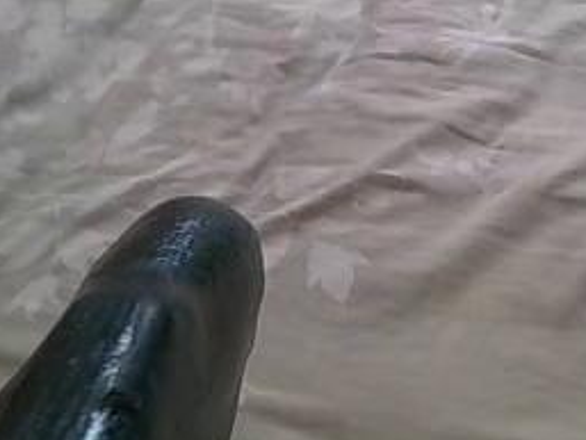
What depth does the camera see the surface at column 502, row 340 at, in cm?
About 44.3cm.
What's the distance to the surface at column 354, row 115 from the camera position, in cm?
57.2cm or so.
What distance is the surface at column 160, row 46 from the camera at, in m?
Estimated at 0.667m.
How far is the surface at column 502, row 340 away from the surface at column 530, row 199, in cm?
Around 9.1cm, point to point.
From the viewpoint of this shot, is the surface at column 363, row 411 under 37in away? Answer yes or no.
Yes
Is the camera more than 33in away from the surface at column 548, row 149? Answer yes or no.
No
